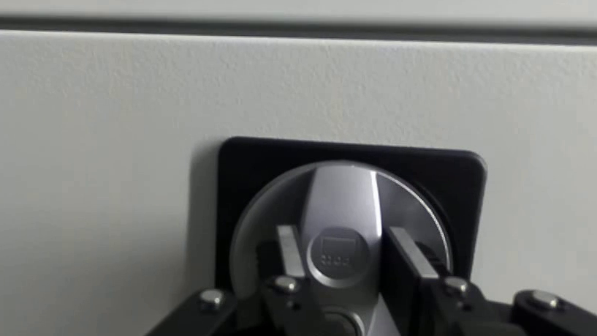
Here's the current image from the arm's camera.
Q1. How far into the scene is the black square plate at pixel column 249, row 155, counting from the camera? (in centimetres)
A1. 18 centimetres

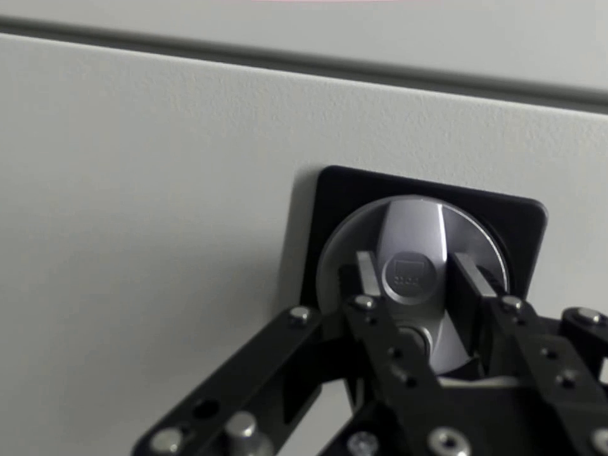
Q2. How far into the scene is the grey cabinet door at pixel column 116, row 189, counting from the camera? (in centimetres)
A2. 21 centimetres

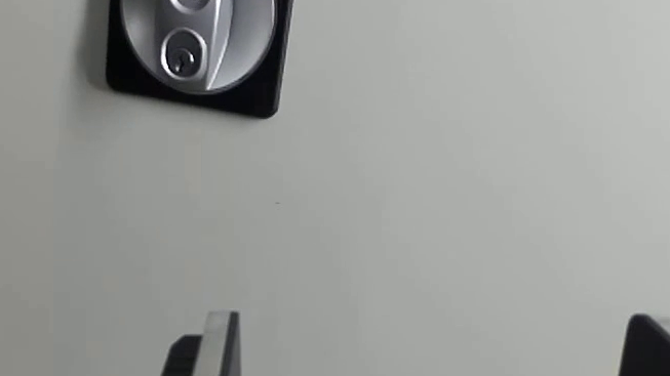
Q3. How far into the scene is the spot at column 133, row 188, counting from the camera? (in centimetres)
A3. 37 centimetres

